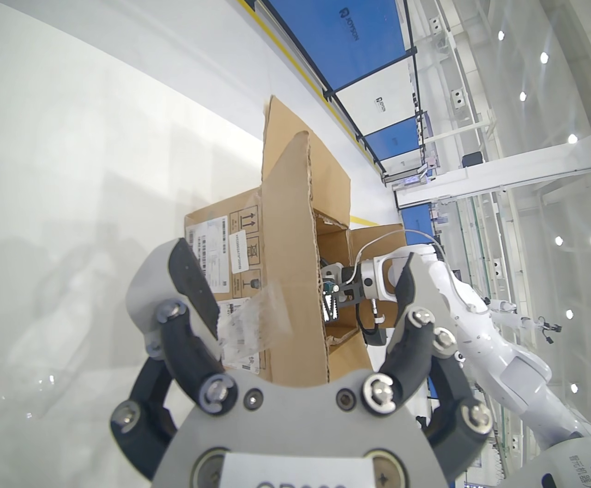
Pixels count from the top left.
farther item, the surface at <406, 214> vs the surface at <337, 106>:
The surface at <406, 214>.
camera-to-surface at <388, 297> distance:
39 cm.
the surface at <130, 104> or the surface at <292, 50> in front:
The surface at <130, 104>.
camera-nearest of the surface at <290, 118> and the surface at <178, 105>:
The surface at <290, 118>.
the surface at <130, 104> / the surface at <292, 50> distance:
262 cm.
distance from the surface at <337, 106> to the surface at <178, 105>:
334 cm.
